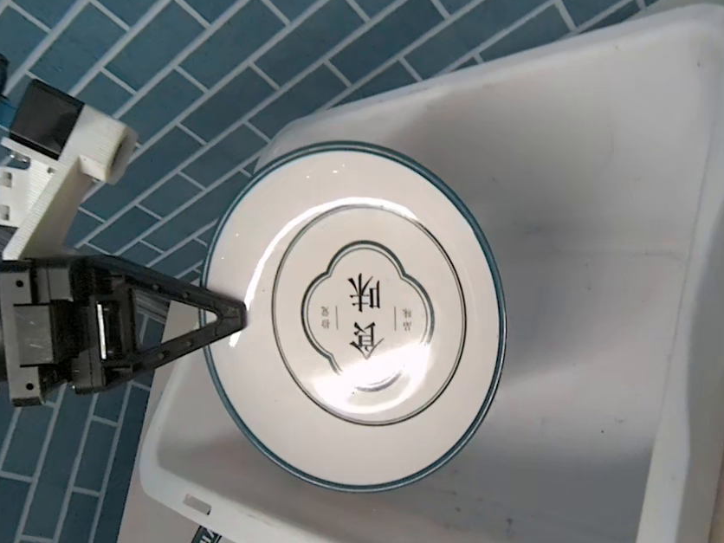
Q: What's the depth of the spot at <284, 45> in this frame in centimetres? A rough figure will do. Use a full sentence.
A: In camera coordinates, the spot at <284, 45> has a depth of 62 centimeters.
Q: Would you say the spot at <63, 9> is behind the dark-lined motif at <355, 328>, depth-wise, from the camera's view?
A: Yes
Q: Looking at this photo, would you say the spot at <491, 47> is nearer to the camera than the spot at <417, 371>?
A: No
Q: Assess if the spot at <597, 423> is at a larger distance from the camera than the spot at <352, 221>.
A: Yes
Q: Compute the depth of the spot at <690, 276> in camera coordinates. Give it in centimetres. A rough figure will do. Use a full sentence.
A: From the lens, the spot at <690, 276> is about 23 centimeters away.
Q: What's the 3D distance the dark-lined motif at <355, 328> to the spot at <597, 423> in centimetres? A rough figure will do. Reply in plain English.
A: Straight-line distance, the dark-lined motif at <355, 328> to the spot at <597, 423>: 18 centimeters.
